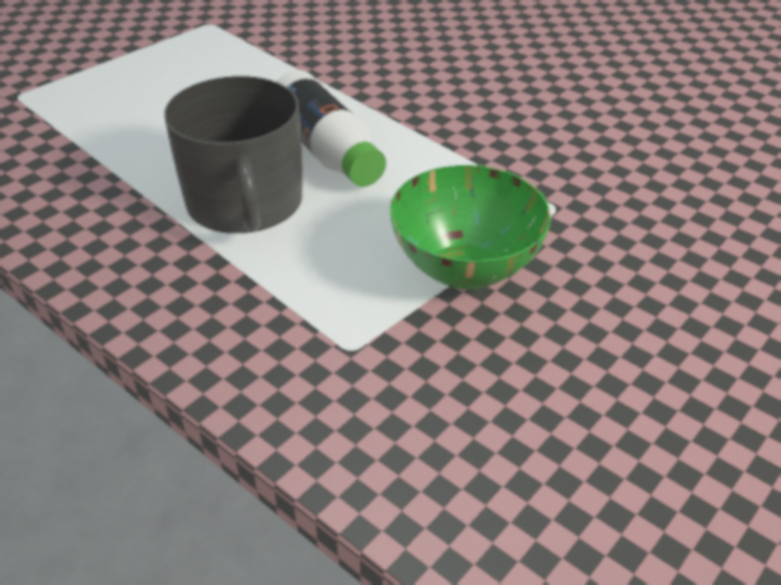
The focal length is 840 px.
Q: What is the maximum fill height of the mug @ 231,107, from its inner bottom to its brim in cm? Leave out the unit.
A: 7.1
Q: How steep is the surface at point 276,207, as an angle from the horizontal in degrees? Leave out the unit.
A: 87
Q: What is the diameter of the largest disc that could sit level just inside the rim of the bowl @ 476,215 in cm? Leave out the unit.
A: 9.6
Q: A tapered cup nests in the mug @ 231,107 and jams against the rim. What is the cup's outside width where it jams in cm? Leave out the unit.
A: 8.6
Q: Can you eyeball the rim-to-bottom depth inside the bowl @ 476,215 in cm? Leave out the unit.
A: 4.5
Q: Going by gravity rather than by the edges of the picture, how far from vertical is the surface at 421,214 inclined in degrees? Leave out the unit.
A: 32
